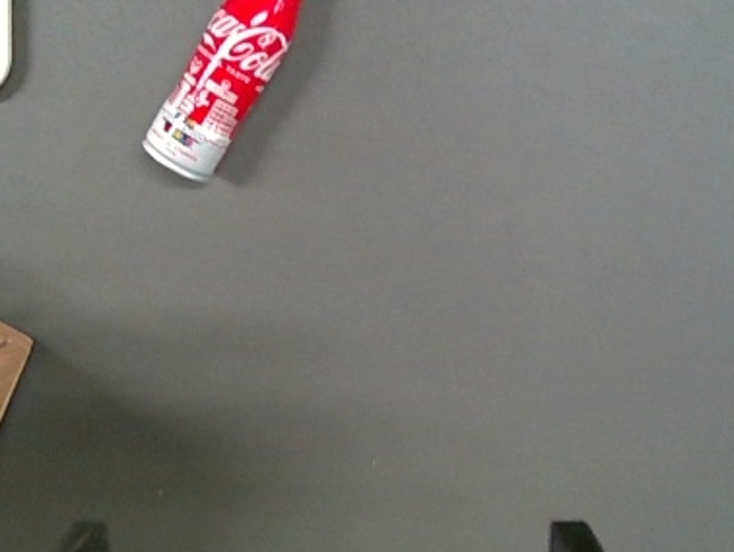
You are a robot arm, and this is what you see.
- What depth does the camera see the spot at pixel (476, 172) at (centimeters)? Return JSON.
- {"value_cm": 54.2}
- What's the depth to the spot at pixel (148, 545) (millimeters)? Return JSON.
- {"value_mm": 627}
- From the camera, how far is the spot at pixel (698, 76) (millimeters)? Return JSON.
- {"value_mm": 518}
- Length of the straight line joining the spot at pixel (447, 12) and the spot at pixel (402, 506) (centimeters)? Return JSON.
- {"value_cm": 38.0}
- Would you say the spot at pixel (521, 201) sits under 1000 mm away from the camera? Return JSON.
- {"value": true}
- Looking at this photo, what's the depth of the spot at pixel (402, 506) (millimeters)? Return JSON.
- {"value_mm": 606}
